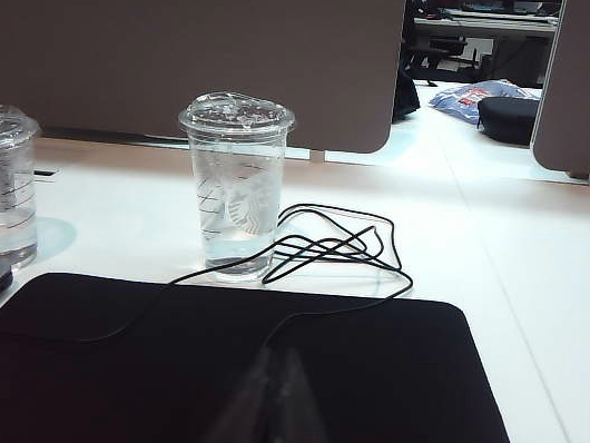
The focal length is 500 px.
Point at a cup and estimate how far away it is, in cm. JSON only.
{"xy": [236, 131], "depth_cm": 39.1}
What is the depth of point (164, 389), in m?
0.32
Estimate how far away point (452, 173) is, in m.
0.73
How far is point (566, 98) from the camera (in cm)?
67.2
